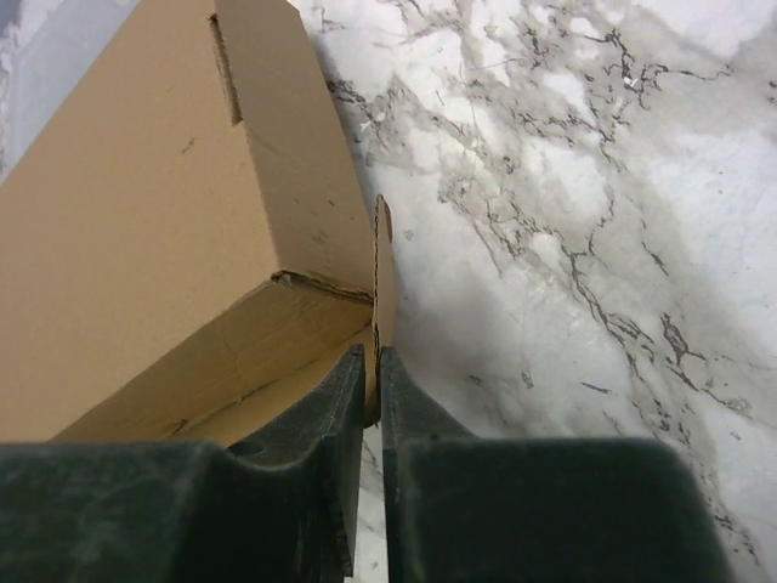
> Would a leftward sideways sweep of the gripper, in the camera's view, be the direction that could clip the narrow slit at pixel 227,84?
yes
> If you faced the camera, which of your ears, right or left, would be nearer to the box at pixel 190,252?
right
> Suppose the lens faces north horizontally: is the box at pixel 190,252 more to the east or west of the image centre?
west
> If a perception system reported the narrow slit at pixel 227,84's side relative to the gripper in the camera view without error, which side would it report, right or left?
left
